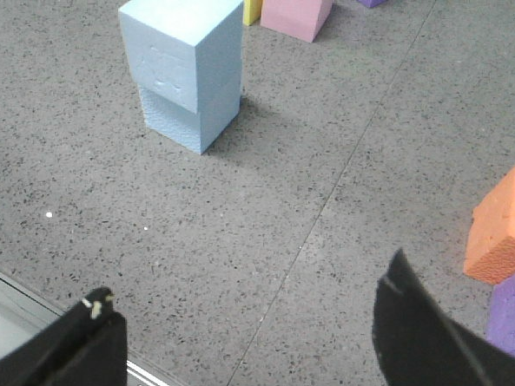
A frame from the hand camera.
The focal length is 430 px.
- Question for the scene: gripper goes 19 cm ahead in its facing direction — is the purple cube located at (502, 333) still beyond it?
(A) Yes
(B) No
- (B)
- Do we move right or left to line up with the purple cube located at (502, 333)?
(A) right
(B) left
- (A)
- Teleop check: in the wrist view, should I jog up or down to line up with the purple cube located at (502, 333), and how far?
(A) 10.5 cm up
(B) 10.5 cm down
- (B)
